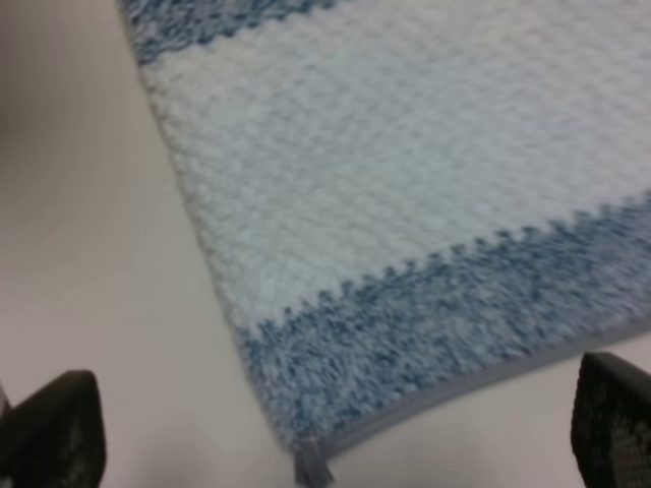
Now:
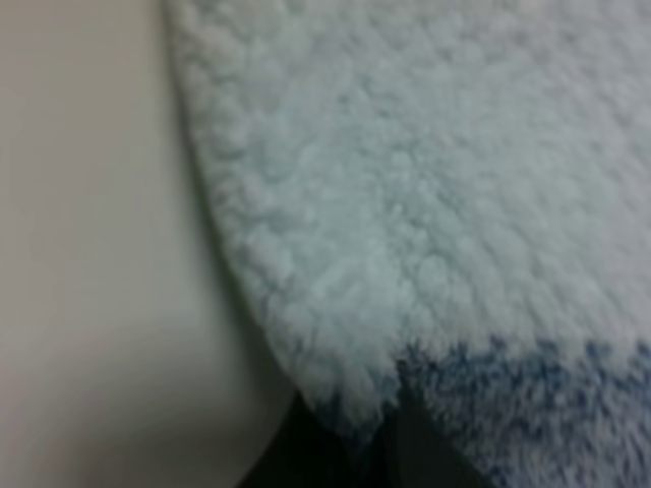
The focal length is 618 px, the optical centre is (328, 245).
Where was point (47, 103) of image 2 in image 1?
[90, 229]
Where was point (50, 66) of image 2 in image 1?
[86, 212]
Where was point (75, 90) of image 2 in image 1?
[100, 219]
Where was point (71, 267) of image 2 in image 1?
[124, 302]
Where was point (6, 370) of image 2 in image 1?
[110, 362]
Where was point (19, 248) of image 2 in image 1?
[98, 300]
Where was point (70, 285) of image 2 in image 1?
[126, 310]
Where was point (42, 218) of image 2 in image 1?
[103, 282]
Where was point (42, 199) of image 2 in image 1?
[101, 273]
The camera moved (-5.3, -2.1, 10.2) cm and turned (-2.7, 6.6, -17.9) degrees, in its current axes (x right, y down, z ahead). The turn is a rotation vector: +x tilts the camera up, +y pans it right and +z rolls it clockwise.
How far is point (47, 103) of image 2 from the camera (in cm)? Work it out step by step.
Match in image 1: (90, 229)
Lens distortion: small
Without the rotation = (90, 229) rotated by (2.7, -6.6, 17.9) degrees = (26, 111)
Disparity in x = 26 − 47 = -21 px
Pixels from centre = 26 − 328 = -302 px
Depth = (focal length × move right − pixels from centre × move ahead) / disparity = (618 × (-5.3) − (-302) × 10.2) / (-21) = (-3275.4 − (-3080.4)) / (-21) = -195 / (-21) = 9.3 cm
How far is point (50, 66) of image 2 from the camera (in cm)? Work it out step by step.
Match in image 1: (86, 212)
Lens distortion: small
Without the rotation = (86, 212) rotated by (2.7, -6.6, 17.9) degrees = (27, 92)
Disparity in y = 92 − 66 = 26 px
Pixels from centre = 92 − 245 = -153 px
Depth = (focal length × move down − pixels from centre × move ahead) / disparity = (618 × (-2.1) − (-153) × 10.2) / 26 = (-1297.8 − (-1560.6)) / 26 = 262.8 / 26 = 10.1 cm
